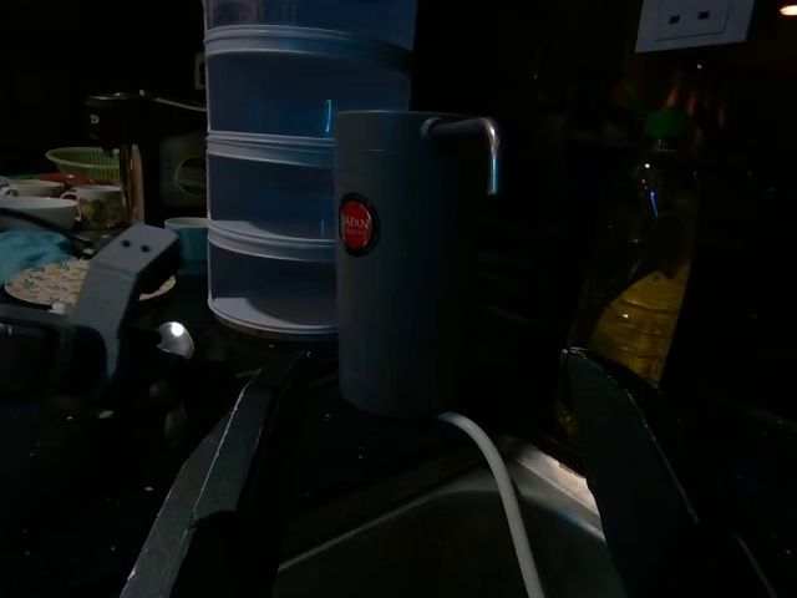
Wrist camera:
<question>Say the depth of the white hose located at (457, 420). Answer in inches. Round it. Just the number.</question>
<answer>16</answer>
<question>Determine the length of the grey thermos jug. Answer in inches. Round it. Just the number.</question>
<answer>9</answer>
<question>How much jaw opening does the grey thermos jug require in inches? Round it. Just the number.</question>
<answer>4</answer>
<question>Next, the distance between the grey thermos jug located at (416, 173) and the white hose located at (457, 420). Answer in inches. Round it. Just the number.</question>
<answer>8</answer>
